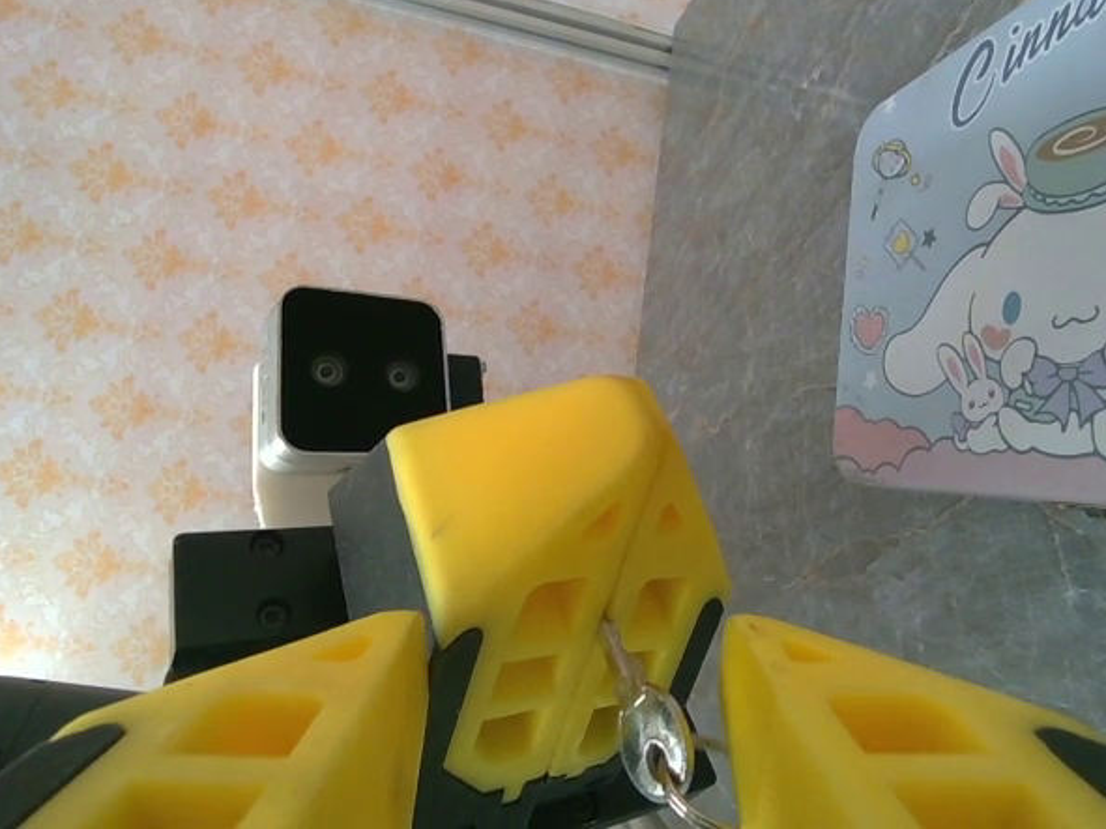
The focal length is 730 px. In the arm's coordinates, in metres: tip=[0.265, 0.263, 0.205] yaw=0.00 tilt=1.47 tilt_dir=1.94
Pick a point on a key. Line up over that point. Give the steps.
Key: pixel (652, 725)
Where the gripper would land: (577, 648)
Error right in the picture: about -0.008 m, ignoring height (the point only appears right of the landing spot because of the viewpoint)
Error up in the picture: about -0.006 m
Picture right, in the arm's axes = (cos(yaw), sin(yaw)) = (cos(0.00), sin(0.00)) = (1.000, 0.000)
Picture up, in the arm's axes = (-sin(yaw), cos(yaw)) = (0.000, 1.000)
Move = error right * picture right + error up * picture up = -0.008 * (1.000, 0.000) + (-0.006) * (0.000, 1.000) = (-0.008, -0.006) m
Target = tip + move = (0.265, 0.263) + (-0.008, -0.006) = (0.257, 0.257) m
Distance to move = sqrt((-0.008)^2 + (-0.006)^2) = 0.010 m
Lined up already (within 0.02 m)? 0.010 < 0.02, so yes
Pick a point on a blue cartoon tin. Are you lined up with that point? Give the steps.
Blue cartoon tin: pixel (1002, 369)
Where the gripper would land: (577, 648)
Error right in the picture: about -0.010 m, ignoring height (the point only appears right of the landing spot because of the viewpoint)
Error up in the picture: about 0.084 m
Picture right, in the arm's axes = (cos(yaw), sin(yaw)) = (cos(0.00), sin(0.00)) = (1.000, 0.000)
Picture up, in the arm's axes = (-sin(yaw), cos(yaw)) = (0.000, 1.000)
Move = error right * picture right + error up * picture up = -0.010 * (1.000, 0.000) + 0.084 * (0.000, 1.000) = (-0.010, 0.084) m
Target = tip + move = (0.265, 0.263) + (-0.010, 0.084) = (0.255, 0.347) m
Distance to move = sqrt((-0.010)^2 + 0.084^2) = 0.085 m
Lined up (within 0.02 m)? 0.085 >= 0.02, so no
